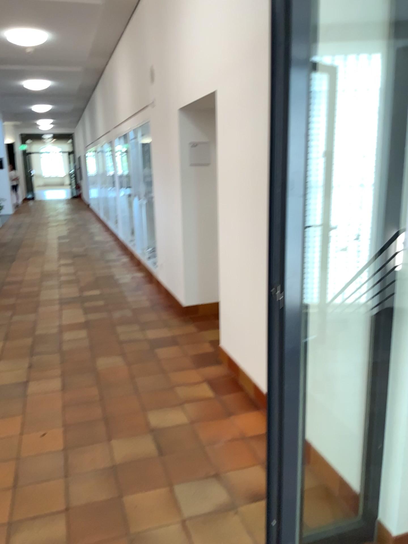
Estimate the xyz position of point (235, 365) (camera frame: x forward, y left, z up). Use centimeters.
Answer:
(342, -25, -75)

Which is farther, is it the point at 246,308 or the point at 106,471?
the point at 246,308

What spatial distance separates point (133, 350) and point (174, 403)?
3.36 feet

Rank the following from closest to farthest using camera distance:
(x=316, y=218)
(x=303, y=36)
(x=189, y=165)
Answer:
(x=303, y=36), (x=316, y=218), (x=189, y=165)

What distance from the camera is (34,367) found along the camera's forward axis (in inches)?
147

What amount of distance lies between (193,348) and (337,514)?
214 centimetres

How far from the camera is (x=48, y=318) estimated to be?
16.1 ft

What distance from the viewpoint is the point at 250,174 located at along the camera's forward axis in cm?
288

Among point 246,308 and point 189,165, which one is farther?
point 189,165

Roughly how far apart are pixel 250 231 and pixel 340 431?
1387 mm

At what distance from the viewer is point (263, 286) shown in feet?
9.04

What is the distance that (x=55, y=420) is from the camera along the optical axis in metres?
2.93

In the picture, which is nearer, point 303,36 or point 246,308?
point 303,36

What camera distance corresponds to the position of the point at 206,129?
177 inches

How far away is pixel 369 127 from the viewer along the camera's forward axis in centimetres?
169

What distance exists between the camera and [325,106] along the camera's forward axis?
194 cm

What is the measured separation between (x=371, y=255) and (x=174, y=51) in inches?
125

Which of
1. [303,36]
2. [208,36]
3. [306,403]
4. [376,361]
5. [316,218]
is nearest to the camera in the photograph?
[303,36]

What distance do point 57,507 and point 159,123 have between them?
11.9 feet

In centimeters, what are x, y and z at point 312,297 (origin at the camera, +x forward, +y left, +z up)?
(221, -53, -15)

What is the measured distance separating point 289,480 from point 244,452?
1025 millimetres

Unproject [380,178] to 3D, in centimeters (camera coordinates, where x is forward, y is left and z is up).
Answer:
(165, -65, 32)

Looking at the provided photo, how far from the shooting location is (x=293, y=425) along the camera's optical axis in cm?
158
